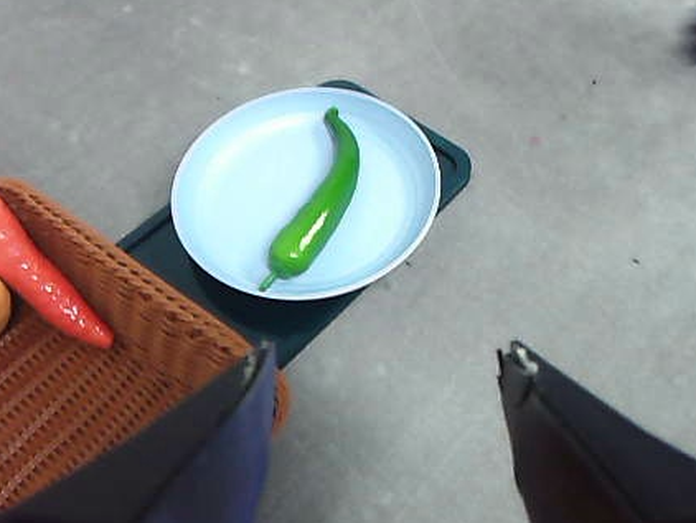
<question>How much is the width of the plate? (in centimeters)</question>
<answer>Roughly 19.8 centimeters.</answer>
